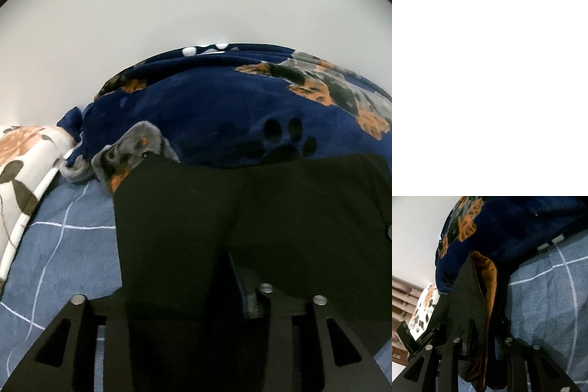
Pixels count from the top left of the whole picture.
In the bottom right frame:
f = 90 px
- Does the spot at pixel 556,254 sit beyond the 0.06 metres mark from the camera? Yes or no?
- Yes.
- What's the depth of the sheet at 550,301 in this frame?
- Approximately 7.9 centimetres.
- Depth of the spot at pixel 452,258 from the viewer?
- Approximately 17.2 centimetres.
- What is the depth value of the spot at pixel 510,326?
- Approximately 10.8 centimetres.
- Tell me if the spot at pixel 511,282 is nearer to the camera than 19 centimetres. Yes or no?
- Yes.
